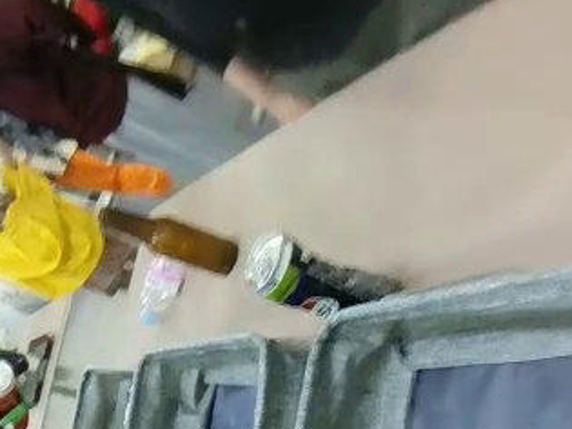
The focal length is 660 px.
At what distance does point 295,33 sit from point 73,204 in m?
2.077

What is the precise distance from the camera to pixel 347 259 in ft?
2.170

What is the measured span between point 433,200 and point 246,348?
8.80 inches

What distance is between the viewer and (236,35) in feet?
2.744

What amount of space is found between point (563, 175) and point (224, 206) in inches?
23.68

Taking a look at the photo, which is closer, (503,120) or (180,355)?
(503,120)

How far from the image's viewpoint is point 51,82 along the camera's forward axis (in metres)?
2.061

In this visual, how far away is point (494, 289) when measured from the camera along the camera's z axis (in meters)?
0.376

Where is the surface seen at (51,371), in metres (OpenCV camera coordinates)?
(-0.861, 0.571, 2.267)

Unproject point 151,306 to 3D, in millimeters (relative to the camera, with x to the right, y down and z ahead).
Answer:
(-217, 147, 1044)

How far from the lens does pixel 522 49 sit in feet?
1.751

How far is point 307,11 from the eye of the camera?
788 mm

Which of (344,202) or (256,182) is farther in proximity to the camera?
(256,182)

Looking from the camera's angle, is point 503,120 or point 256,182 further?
point 256,182

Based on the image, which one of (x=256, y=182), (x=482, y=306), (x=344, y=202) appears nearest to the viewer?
(x=482, y=306)

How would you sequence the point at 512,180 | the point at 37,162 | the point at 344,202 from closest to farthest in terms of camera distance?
1. the point at 512,180
2. the point at 344,202
3. the point at 37,162

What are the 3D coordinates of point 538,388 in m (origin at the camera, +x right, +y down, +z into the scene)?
(0.169, 0.108, 0.403)

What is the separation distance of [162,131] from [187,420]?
1683mm

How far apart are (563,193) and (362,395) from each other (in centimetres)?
22.4

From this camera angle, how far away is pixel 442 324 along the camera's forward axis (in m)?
0.467

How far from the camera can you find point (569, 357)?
38.9 centimetres

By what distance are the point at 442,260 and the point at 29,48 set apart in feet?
6.014

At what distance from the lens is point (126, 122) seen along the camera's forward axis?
2.294m
